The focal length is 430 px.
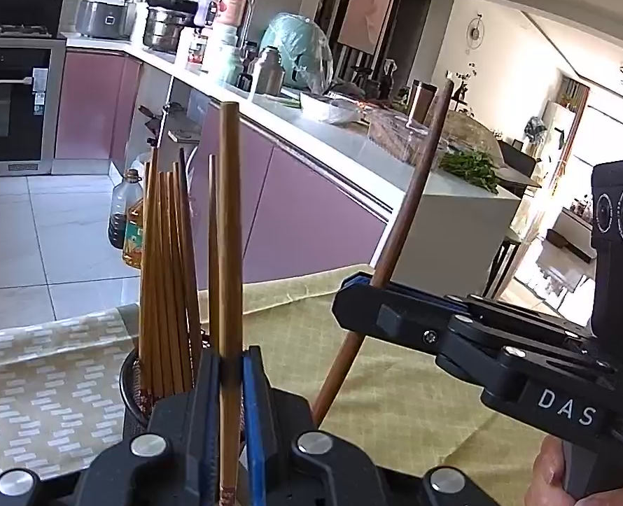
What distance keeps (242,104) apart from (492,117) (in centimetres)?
507.6

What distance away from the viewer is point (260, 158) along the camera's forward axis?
1.116 metres

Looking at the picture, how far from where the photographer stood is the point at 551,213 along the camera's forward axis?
4853mm

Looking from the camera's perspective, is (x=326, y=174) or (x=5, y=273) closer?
(x=326, y=174)

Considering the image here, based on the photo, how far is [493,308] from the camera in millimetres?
173

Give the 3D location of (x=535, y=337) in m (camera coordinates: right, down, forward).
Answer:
(0.099, 0.036, 0.166)

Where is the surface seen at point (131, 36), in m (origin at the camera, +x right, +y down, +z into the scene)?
(-0.966, -1.245, 2.068)

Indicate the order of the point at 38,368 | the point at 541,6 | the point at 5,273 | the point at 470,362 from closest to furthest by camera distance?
the point at 470,362
the point at 38,368
the point at 5,273
the point at 541,6

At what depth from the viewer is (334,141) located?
98.2 centimetres

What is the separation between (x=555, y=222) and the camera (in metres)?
4.163

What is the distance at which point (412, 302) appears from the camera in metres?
0.155

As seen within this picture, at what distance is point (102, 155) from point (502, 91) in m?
5.065

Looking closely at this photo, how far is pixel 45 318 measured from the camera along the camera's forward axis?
1.225 metres

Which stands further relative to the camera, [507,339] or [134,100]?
[134,100]

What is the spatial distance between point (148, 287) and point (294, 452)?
180mm

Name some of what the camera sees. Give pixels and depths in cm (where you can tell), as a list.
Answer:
- black mesh holder [132,392]
- light brown chopstick [229,232]: 11.1 cm
- darker chopstick [399,229]

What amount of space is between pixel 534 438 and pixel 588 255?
4.437 metres

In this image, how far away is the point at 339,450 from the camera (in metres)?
0.078
